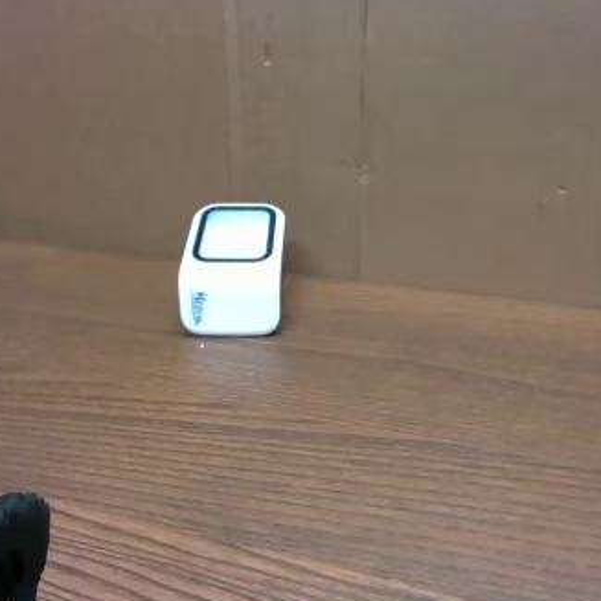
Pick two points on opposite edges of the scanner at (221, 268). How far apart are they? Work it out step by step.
Real size ≈ 9.1 cm
Opposite edges: (180, 267), (282, 271)
Apparent size = √((282 - 180)² + (271 - 267)²) = 102 px
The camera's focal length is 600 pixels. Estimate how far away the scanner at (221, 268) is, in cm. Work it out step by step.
Depth = focal length · real size / apparent size = 600 · 9.1 / 102 = 53.5 cm
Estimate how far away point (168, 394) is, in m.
0.453
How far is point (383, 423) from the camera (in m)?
0.422
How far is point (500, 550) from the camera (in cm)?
32.0
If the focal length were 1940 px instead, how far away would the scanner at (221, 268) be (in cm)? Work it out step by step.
Depth = focal length · real size / apparent size = 1940 · 9.1 / 102 = 173.1 cm
